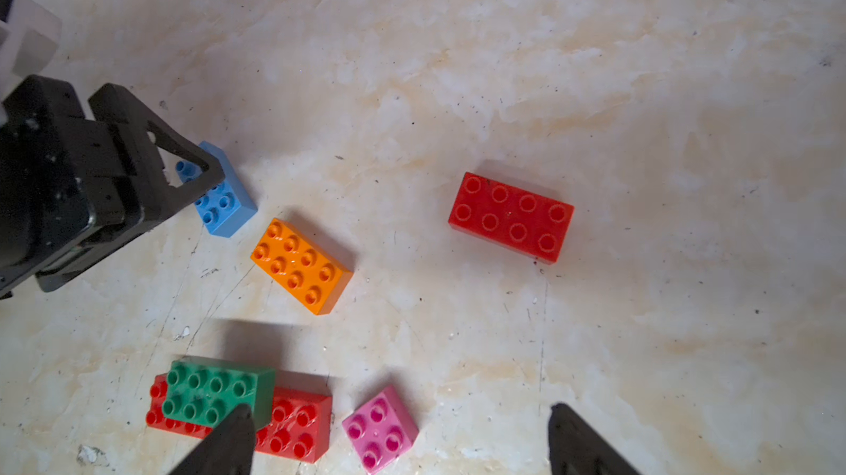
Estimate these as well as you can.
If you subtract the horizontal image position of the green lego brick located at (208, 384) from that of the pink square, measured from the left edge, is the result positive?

Yes

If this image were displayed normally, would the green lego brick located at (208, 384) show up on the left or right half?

Left

